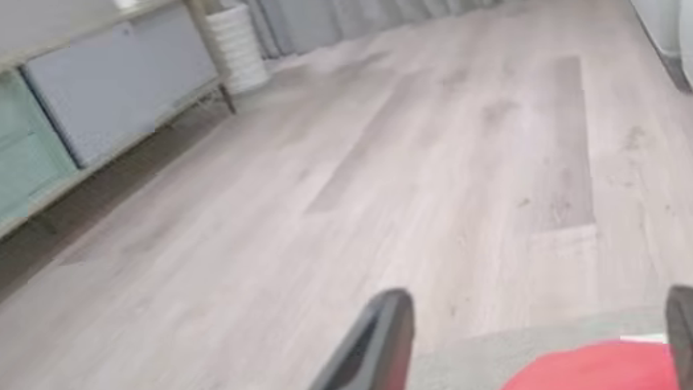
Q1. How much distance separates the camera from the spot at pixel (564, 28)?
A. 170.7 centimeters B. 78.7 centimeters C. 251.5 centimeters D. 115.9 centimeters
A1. C

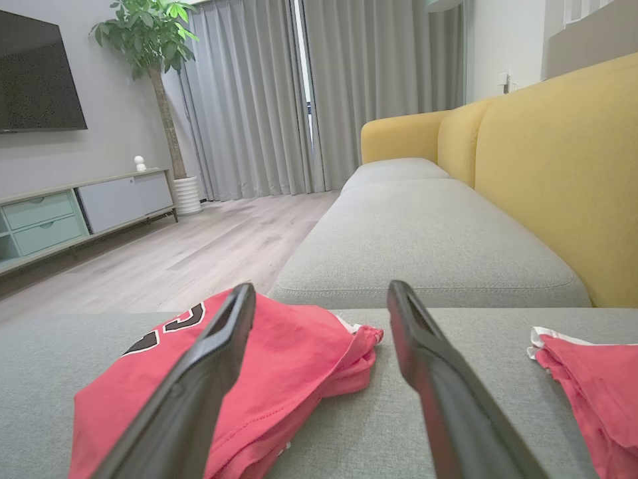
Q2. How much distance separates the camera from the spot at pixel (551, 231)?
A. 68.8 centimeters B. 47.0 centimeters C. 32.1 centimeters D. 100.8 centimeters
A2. A

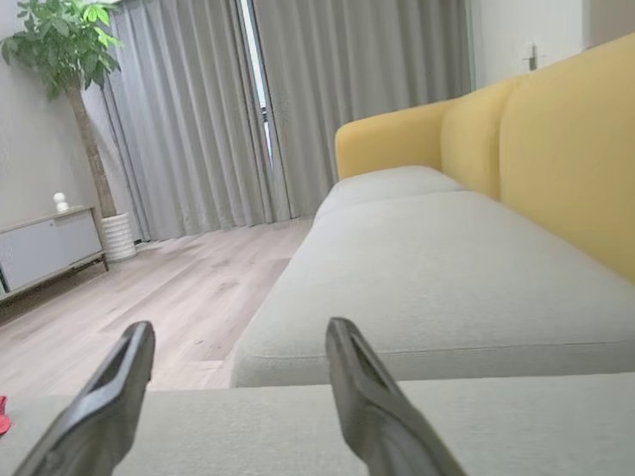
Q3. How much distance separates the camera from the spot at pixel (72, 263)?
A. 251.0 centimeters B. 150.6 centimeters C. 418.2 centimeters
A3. A

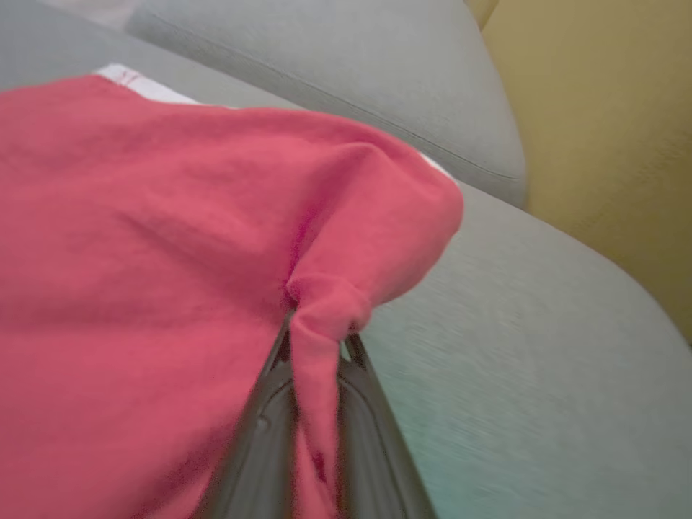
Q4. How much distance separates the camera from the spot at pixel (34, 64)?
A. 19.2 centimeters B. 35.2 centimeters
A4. A

